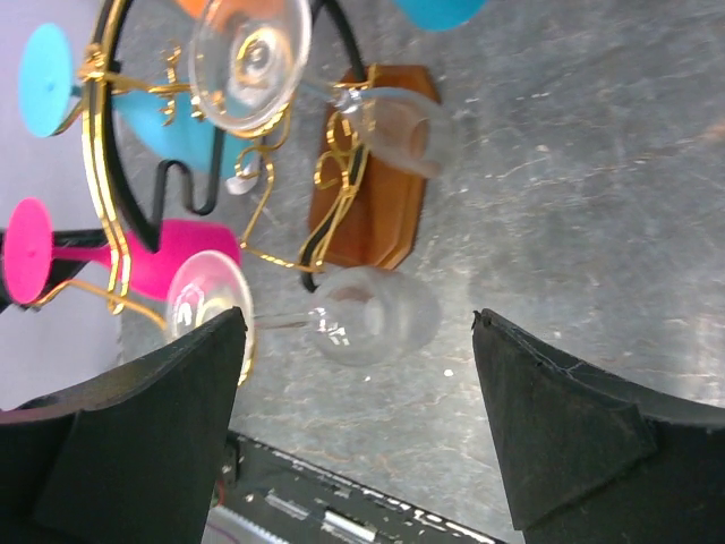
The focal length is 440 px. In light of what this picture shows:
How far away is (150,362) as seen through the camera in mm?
98

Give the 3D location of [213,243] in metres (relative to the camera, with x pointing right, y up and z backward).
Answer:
(-0.138, 0.028, -0.409)

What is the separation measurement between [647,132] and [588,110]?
0.048 meters

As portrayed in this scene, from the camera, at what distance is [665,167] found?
0.331 meters

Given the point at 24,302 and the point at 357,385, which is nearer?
the point at 24,302

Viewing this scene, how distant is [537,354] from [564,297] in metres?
0.301

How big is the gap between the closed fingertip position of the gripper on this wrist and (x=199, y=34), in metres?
0.158

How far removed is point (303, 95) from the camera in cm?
53.0

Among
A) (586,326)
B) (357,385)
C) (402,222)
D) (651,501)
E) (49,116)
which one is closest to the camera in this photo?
(651,501)

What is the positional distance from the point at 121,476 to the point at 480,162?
395 mm

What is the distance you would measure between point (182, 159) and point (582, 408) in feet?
1.267

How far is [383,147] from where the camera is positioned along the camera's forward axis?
1.019 ft

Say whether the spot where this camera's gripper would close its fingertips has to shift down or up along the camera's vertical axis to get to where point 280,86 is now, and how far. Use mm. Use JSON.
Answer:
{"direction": "up", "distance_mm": 97}

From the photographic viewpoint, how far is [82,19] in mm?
782

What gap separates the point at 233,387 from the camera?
136 millimetres

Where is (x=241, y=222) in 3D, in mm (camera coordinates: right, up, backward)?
(-163, 69, -600)

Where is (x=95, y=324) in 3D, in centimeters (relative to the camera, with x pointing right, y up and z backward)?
(-51.1, -9.8, -84.1)

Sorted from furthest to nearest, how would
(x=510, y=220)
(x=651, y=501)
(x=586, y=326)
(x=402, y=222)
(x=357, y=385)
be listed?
(x=357, y=385)
(x=402, y=222)
(x=510, y=220)
(x=586, y=326)
(x=651, y=501)

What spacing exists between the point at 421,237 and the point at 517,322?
4.87 inches

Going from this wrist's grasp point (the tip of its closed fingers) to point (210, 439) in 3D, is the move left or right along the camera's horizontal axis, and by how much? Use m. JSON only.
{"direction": "left", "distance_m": 0.038}

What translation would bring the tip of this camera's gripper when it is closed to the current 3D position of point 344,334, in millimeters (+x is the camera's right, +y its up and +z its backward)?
(-8, -19, -112)

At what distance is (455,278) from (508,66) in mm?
198

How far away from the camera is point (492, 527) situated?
41.8 centimetres

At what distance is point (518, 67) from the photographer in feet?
1.275

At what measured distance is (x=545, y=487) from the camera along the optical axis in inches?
3.63

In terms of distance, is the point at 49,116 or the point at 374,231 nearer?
the point at 49,116
